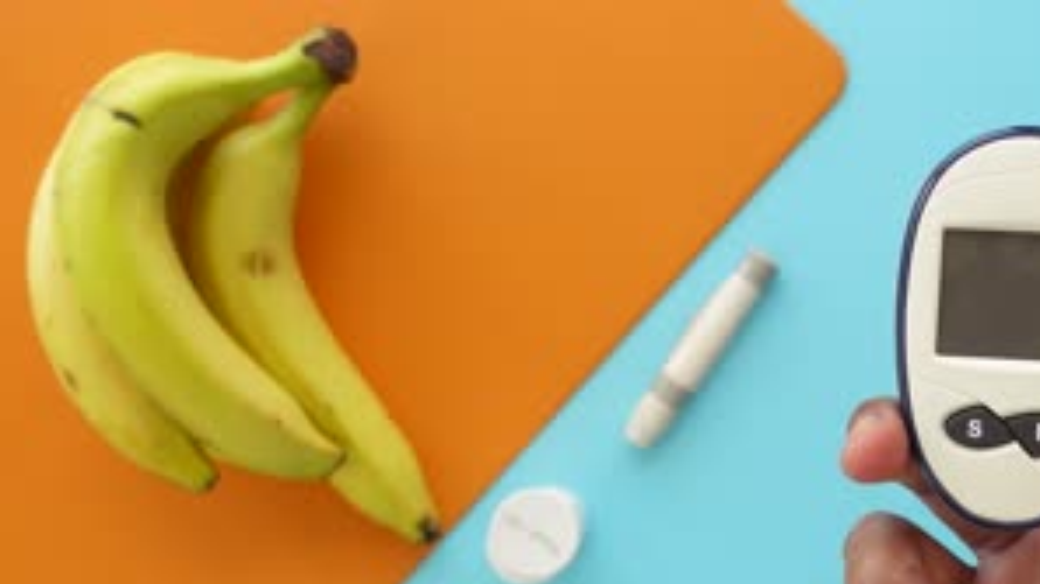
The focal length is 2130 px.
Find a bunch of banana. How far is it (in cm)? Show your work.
Pixel: (208, 285)
Endpoints: (124, 64), (411, 540)
Apparent span = sqrt((411 - 124)**2 + (540 - 64)**2) = 556 px
True span ~ 17.9 cm
Distance = focal length * true span / apparent span = 2130 * 17.9 / 556 = 68.6 cm
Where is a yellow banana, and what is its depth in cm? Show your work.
Pixel: (292, 312)
Endpoints: (222, 141), (411, 540)
Apparent span = sqrt((411 - 222)**2 + (540 - 141)**2) = 441 px
True span ~ 14.6 cm
Distance = focal length * true span / apparent span = 2130 * 14.6 / 441 = 70.5 cm
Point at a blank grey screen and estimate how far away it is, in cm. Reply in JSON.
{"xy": [1020, 295], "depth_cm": 56.0}
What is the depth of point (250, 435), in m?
0.69
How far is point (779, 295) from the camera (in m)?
0.72
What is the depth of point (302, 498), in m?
0.73
